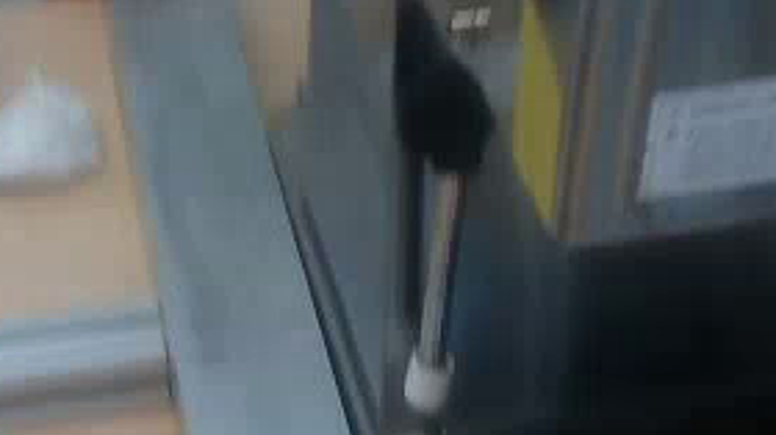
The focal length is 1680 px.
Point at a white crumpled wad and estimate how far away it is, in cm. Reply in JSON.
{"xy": [26, 137], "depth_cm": 68.9}
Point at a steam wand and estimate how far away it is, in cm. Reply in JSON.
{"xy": [436, 253], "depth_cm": 46.2}
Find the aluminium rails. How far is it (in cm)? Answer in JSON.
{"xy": [214, 322], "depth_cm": 56.2}
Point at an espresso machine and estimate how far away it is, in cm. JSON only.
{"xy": [769, 42], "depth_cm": 29.6}
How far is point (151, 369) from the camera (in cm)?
58.4
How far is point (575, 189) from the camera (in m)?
0.315
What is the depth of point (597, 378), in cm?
51.3
